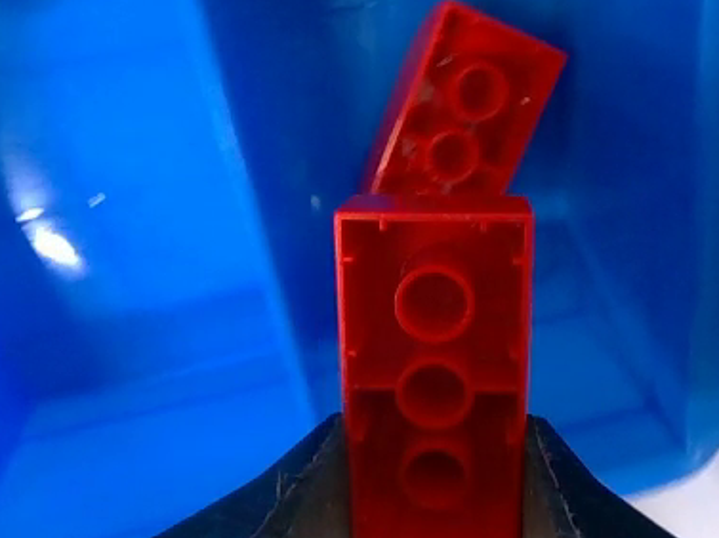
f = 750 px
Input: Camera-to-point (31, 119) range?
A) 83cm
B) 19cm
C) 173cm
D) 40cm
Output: B
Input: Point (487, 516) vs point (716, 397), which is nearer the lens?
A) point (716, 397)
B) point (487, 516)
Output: B
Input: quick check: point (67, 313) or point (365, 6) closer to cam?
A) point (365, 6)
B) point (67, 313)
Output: A
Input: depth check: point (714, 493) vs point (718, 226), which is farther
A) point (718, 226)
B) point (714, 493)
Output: B
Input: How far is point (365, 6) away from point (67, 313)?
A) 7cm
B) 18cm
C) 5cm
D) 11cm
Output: D
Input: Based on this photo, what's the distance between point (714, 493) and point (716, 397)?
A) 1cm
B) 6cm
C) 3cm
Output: B
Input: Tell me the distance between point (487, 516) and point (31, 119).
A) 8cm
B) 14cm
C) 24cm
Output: B
